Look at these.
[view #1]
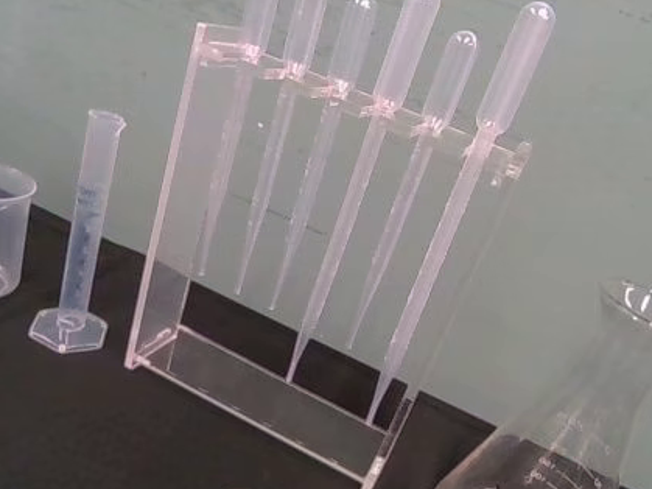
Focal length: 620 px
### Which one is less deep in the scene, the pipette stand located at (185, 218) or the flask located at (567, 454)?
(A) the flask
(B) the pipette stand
A

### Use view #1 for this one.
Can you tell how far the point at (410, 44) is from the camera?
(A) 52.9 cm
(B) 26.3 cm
B

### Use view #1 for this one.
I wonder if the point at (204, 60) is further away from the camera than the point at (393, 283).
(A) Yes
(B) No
B

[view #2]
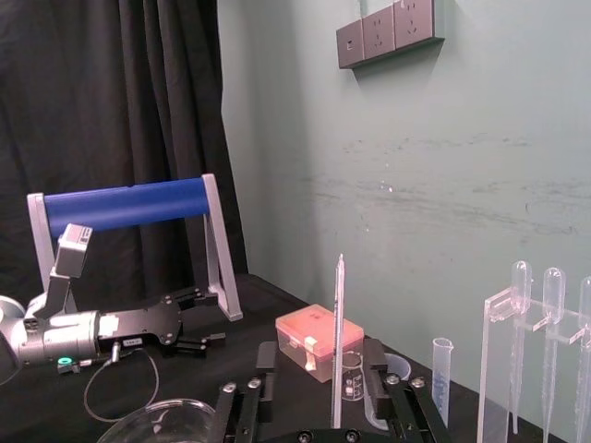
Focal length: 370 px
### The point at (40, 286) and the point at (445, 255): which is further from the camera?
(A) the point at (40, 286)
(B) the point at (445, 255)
A

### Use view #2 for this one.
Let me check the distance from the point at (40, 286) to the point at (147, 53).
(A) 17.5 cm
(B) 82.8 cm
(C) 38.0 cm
B

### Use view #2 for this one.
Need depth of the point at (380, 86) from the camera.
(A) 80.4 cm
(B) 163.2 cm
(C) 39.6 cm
A

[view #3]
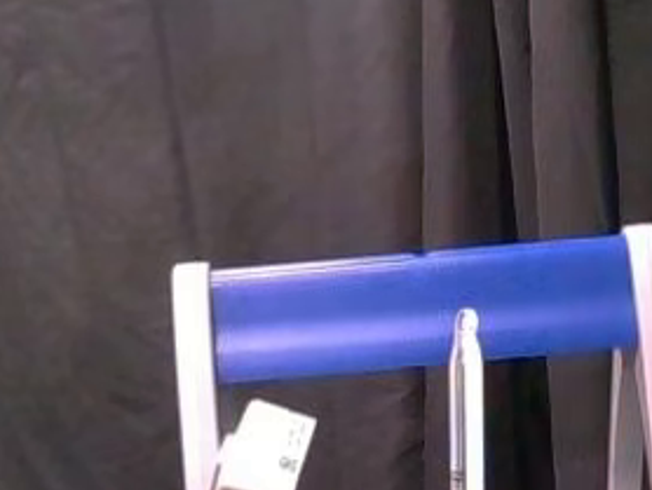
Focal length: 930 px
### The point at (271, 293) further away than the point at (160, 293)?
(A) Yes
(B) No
B

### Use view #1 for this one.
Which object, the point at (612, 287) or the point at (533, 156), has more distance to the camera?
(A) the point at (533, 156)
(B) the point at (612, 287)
A

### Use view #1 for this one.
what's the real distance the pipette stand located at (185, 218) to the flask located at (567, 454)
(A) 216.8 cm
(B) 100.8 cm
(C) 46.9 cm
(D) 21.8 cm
D

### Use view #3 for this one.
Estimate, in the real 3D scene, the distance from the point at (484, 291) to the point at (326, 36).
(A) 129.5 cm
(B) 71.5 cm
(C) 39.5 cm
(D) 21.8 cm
B

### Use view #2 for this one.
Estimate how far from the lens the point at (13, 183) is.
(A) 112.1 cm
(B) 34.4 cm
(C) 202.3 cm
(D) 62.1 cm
A

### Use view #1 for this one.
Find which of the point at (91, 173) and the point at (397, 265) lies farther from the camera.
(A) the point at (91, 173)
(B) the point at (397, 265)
B

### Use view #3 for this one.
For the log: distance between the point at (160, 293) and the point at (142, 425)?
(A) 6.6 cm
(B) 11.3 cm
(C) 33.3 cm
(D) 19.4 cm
D

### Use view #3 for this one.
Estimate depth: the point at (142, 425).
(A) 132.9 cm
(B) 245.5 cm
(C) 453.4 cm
A

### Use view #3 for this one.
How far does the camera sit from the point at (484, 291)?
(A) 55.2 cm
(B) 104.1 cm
A

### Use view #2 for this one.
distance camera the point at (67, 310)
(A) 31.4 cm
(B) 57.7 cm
B

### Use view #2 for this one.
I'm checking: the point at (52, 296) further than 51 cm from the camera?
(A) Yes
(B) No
B

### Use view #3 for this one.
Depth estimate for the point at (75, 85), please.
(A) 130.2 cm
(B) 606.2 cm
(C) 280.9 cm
A

